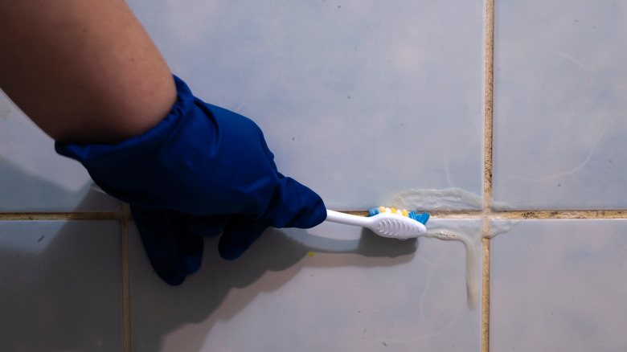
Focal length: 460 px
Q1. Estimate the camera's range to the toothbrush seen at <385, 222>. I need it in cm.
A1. Approx. 25.5 cm

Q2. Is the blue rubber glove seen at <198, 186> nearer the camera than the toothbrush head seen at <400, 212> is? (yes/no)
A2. Yes

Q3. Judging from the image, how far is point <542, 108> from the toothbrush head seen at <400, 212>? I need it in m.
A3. Approx. 0.101 m

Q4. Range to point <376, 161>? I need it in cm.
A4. Approx. 26.7 cm

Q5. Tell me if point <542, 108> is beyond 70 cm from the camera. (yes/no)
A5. No

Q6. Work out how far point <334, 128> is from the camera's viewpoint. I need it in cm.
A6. Approx. 26.6 cm

